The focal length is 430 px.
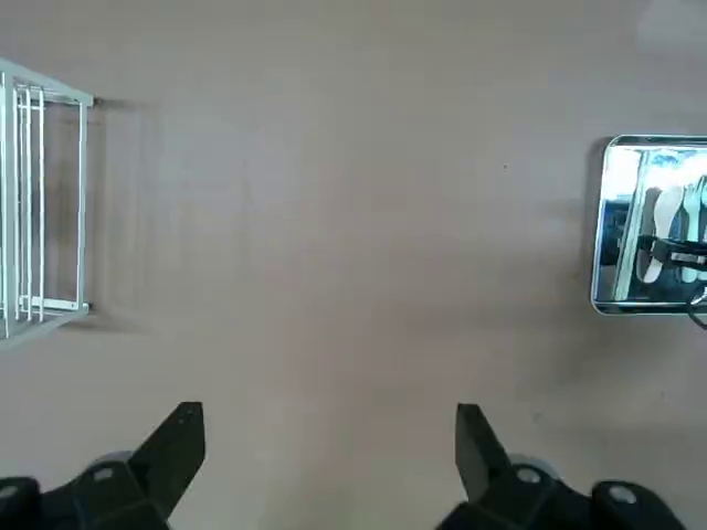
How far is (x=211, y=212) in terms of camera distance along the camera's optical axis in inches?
24.70

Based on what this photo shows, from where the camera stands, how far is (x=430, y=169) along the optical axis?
0.625 m

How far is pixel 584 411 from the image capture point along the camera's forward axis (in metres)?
0.685

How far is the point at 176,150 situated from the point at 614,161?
2.094 ft

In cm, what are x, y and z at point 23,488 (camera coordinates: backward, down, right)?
(-9.2, 4.7, -7.2)

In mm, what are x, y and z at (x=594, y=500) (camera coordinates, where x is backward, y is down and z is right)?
(-92, 50, 52)

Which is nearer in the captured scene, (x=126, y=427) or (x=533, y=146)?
(x=533, y=146)

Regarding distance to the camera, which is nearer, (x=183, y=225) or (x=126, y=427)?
(x=183, y=225)

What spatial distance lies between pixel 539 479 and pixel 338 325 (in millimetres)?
568

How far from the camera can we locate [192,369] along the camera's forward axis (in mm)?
662

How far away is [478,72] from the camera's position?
0.607 metres

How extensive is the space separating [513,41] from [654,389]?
1.910 feet

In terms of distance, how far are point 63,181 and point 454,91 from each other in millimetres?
579

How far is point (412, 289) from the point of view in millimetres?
651

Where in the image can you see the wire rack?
(40,210)

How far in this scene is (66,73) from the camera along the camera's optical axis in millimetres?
594

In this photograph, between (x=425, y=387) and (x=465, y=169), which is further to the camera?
(x=425, y=387)

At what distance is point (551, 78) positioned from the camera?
2.001 ft
